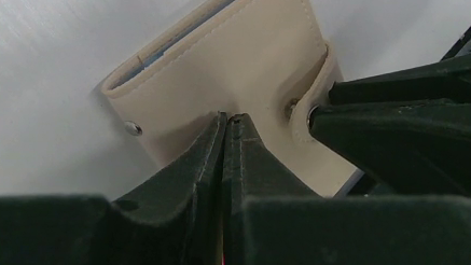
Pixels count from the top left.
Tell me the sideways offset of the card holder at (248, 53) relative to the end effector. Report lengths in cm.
0.7 centimeters right.
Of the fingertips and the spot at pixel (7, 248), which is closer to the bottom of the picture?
The spot at pixel (7, 248).
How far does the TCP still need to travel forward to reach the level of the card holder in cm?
Around 2.0 centimeters.
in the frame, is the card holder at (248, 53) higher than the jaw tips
Yes.
